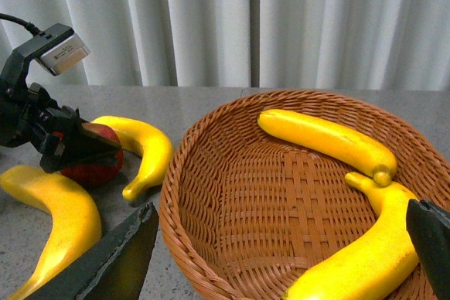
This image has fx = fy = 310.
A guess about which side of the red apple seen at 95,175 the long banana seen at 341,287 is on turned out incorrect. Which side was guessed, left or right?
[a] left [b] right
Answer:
[a]
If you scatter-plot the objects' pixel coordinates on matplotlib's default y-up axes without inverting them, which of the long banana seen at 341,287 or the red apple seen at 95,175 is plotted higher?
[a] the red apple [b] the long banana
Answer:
[b]
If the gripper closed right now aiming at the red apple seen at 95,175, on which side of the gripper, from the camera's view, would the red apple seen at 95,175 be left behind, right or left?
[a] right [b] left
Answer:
[b]
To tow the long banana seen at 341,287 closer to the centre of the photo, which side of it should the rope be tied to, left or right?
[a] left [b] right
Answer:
[a]
